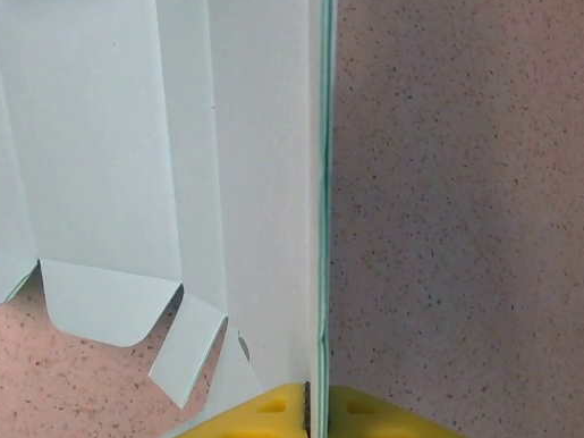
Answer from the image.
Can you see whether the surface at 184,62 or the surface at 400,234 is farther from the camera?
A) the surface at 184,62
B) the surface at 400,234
B) the surface at 400,234
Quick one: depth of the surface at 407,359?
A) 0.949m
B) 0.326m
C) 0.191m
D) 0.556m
B) 0.326m
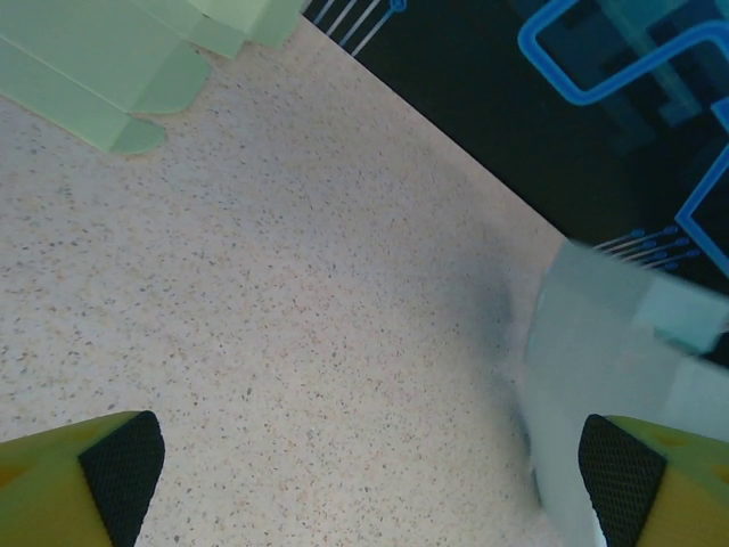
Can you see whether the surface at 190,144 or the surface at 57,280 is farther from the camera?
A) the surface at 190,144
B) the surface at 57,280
A) the surface at 190,144
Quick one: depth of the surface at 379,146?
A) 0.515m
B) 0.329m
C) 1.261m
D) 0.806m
A) 0.515m
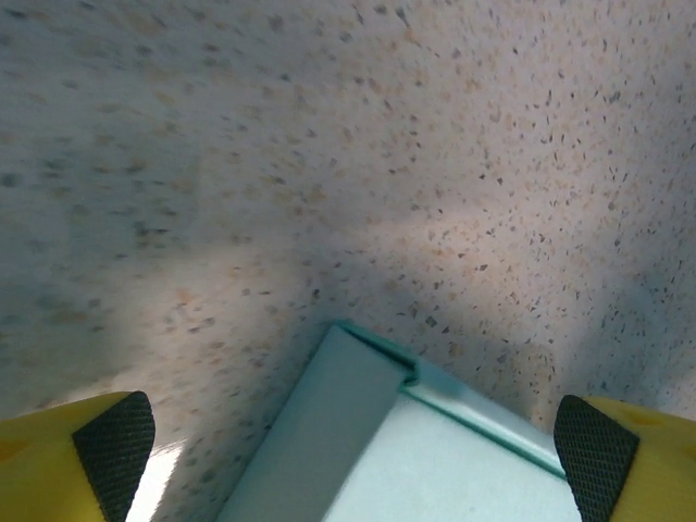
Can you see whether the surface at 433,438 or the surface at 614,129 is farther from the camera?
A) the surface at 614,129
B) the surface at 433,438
A) the surface at 614,129
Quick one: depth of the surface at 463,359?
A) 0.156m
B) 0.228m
A) 0.156m
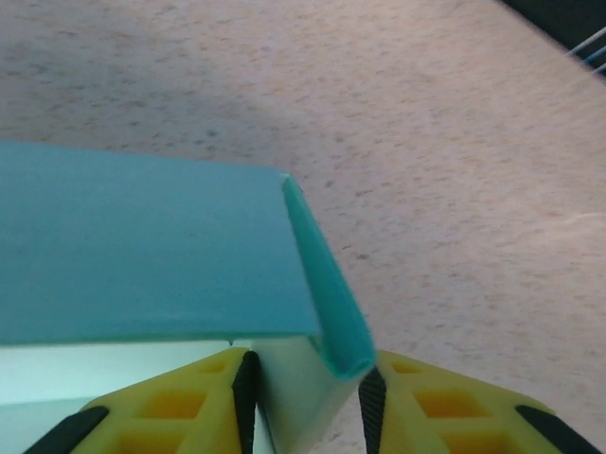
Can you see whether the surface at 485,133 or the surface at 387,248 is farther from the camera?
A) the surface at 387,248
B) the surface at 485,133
B) the surface at 485,133
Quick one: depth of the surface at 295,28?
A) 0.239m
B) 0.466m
A) 0.239m
